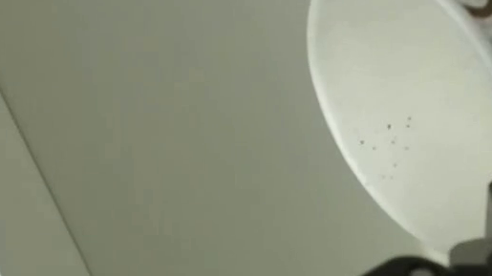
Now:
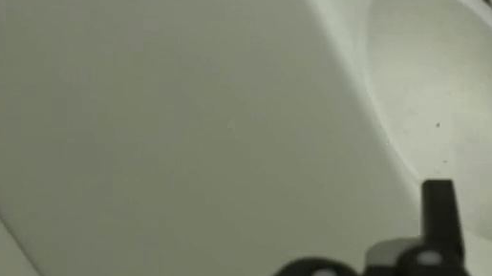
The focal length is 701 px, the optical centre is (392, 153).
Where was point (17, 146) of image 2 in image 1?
[49, 77]
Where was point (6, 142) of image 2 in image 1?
[40, 72]
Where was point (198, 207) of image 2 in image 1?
[201, 156]
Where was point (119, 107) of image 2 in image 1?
[143, 56]
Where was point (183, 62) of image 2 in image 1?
[206, 24]
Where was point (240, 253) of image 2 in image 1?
[233, 203]
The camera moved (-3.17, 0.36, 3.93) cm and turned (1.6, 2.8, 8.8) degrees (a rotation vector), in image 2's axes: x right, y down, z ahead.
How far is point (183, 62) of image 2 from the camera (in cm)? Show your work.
In image 1: (206, 24)
Lens distortion: small
With the camera's turn undone = (206, 24) rotated by (-1.6, -2.8, -8.8) degrees = (153, 75)
Disparity in x = 153 - 183 = -30 px
Pixels from centre = 153 - 392 = -239 px
Depth = (focal length * move right - pixels from centre * move ahead) / disparity = (701 * (-3.17) - (-239) * 3.93) / (-30) = (-2222.17 - (-939.27)) / (-30) = -1282.9 / (-30) = 42.8 cm
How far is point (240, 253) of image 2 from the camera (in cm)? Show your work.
In image 1: (233, 203)
Lens distortion: small
With the camera's turn undone = (233, 203) rotated by (-1.6, -2.8, -8.8) degrees = (207, 250)
Disparity in x = 207 - 240 = -33 px
Pixels from centre = 207 - 392 = -185 px
Depth = (focal length * move right - pixels from centre * move ahead) / disparity = (701 * (-3.17) - (-185) * 3.93) / (-33) = (-2222.17 - (-727.05)) / (-33) = -1495.12 / (-33) = 45.3 cm
